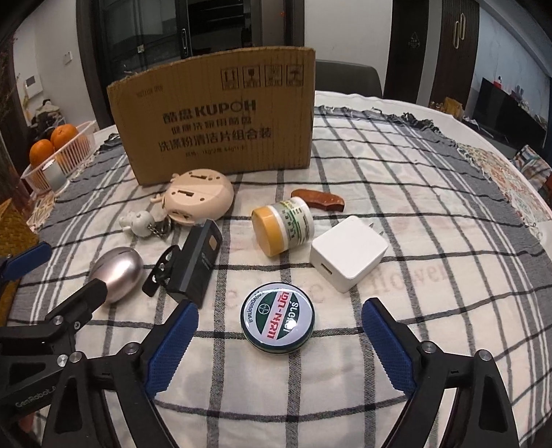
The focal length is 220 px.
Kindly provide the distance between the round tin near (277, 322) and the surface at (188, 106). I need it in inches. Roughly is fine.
Roughly 9 in.
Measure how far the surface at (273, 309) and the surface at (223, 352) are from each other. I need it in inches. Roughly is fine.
roughly 2 in
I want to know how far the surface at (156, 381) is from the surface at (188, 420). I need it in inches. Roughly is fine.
Approximately 3 in.
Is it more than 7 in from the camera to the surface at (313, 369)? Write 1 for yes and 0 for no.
0
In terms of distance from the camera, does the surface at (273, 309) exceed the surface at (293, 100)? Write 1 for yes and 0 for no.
0
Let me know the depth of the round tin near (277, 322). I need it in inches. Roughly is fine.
Estimated at 5 in.
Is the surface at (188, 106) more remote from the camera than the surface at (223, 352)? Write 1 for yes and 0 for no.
1
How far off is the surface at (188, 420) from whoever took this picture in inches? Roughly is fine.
Roughly 4 in.
